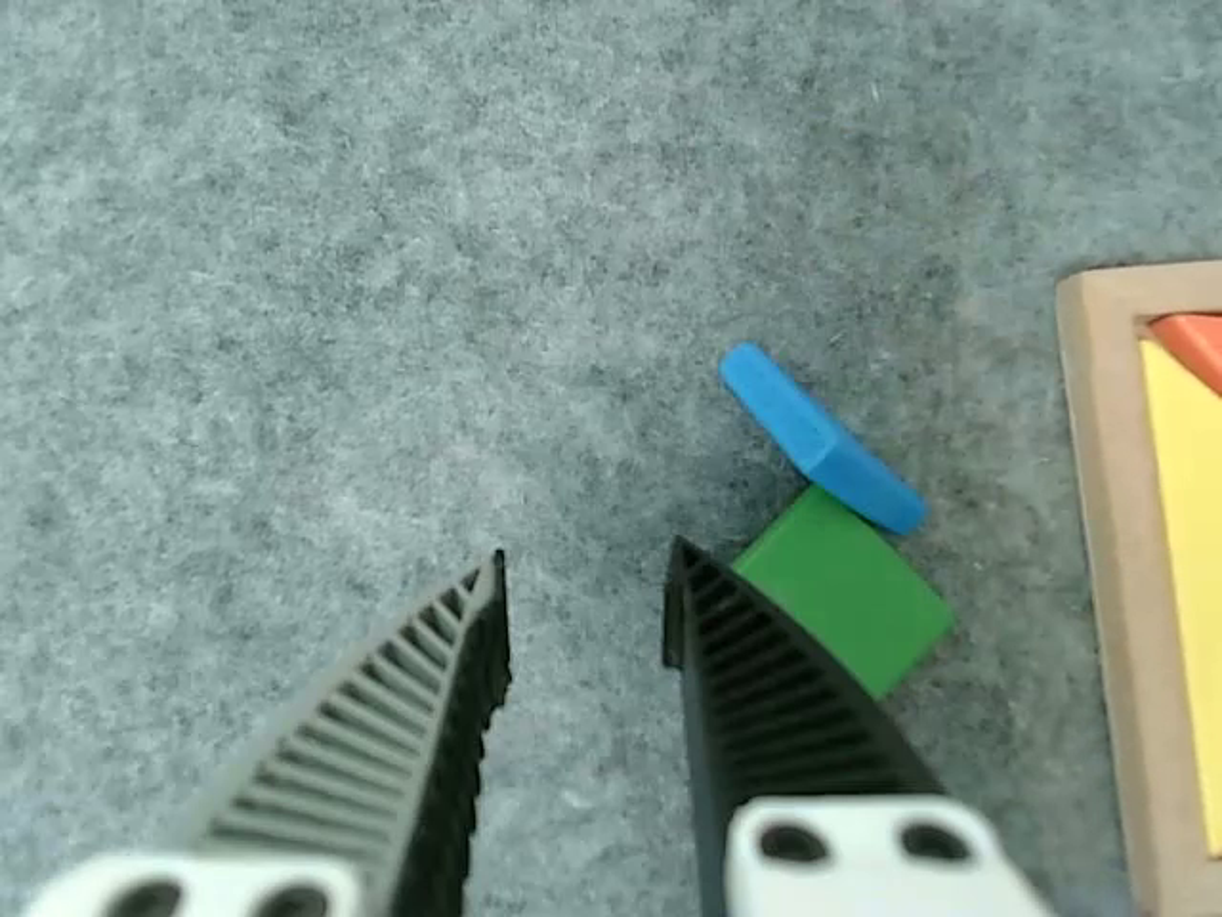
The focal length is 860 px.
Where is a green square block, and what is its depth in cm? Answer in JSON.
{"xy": [821, 562], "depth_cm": 15.7}
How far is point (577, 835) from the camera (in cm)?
16.3
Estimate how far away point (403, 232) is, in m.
0.173
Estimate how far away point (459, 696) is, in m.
0.099
